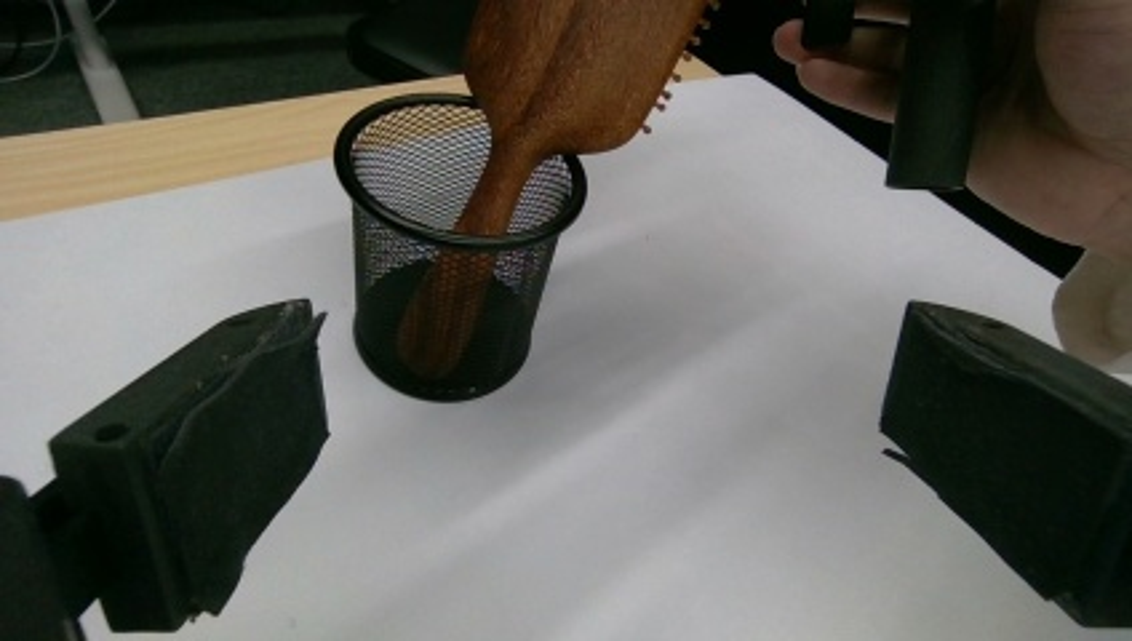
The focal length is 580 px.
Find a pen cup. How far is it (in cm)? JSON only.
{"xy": [441, 279], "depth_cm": 19.9}
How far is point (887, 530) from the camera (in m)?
0.266
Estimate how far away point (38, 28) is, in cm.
138.1
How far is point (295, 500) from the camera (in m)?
0.213
